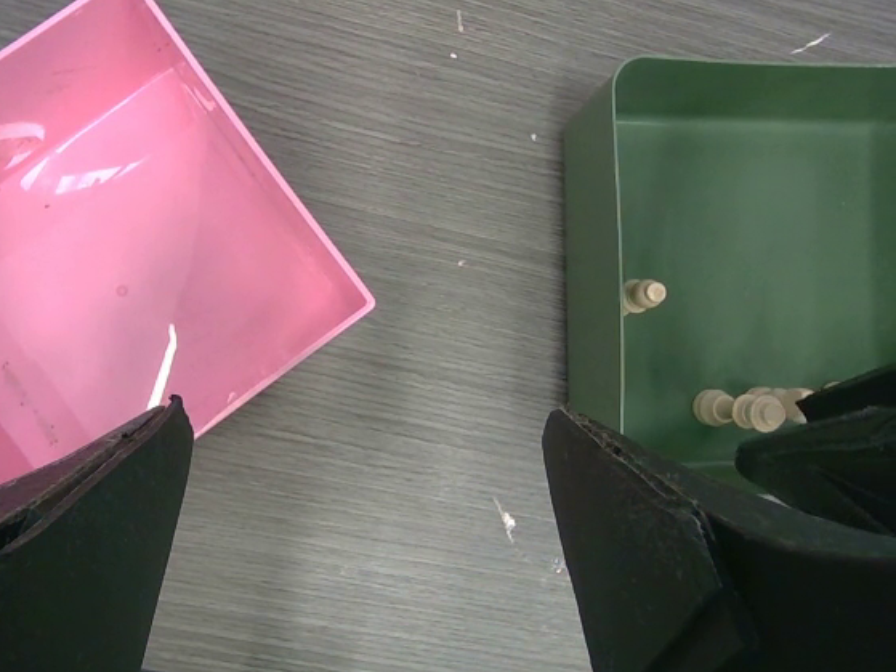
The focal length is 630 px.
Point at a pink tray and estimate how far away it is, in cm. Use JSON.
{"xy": [92, 250], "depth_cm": 28.4}
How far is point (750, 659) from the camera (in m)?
0.07
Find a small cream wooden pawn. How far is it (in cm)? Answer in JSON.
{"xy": [641, 294], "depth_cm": 27.2}
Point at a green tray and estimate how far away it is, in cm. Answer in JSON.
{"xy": [733, 183], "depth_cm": 31.5}
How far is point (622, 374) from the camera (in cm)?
24.9
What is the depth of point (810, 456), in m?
0.21
